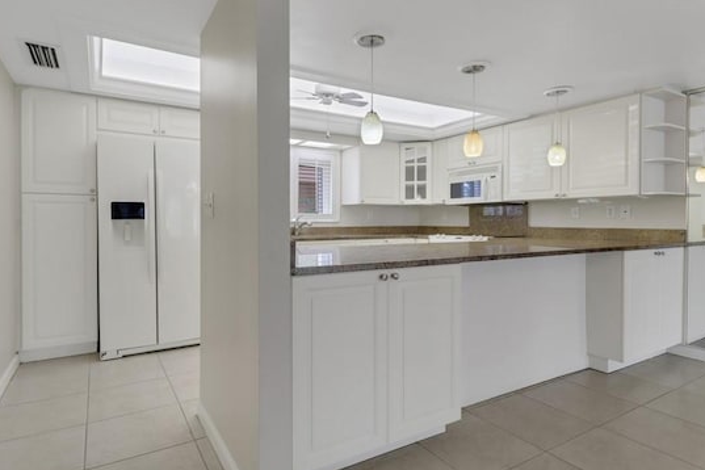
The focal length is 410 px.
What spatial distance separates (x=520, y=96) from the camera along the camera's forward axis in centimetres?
354

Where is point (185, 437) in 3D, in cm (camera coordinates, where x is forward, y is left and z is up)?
(208, 87, -105)

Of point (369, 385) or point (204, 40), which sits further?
point (204, 40)

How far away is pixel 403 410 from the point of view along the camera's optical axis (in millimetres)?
1924

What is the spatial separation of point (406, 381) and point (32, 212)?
309 centimetres

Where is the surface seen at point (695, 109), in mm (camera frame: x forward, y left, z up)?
(3489, -2784, 1020)

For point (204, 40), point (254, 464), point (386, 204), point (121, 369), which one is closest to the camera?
point (254, 464)

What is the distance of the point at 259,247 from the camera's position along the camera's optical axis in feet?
4.75

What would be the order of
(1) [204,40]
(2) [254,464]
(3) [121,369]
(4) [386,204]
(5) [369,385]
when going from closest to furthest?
(2) [254,464]
(5) [369,385]
(1) [204,40]
(3) [121,369]
(4) [386,204]

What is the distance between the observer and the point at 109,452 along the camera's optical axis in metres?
1.92

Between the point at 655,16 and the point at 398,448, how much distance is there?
2.59 metres

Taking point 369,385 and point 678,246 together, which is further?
point 678,246

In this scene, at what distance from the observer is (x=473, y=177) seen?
4691mm

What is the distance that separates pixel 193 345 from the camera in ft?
11.8

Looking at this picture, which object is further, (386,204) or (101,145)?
(386,204)

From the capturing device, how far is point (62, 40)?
90.9 inches

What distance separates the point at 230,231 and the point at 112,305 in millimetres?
2059

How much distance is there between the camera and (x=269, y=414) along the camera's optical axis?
1483 millimetres

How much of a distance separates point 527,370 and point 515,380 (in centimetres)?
12

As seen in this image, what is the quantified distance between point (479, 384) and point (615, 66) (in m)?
2.33

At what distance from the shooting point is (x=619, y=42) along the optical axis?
2549 millimetres

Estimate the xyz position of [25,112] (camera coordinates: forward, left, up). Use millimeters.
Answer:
(3042, 2515, 942)

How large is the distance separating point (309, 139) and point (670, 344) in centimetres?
377
